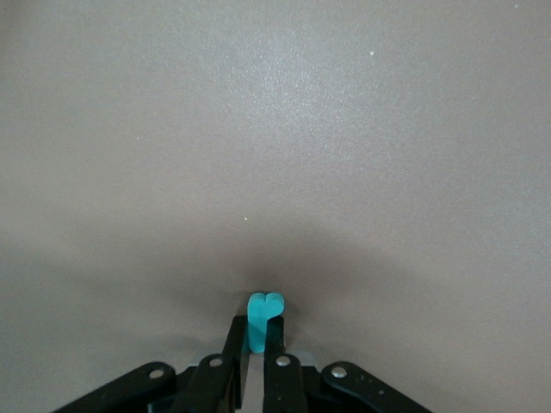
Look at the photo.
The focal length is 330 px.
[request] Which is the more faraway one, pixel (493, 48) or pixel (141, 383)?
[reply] pixel (493, 48)
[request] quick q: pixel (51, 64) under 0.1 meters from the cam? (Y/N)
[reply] N
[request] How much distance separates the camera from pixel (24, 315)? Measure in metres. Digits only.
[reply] 0.155
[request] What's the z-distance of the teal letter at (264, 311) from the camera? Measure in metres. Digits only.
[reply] 0.147
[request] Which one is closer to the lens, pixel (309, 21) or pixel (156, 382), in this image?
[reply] pixel (156, 382)
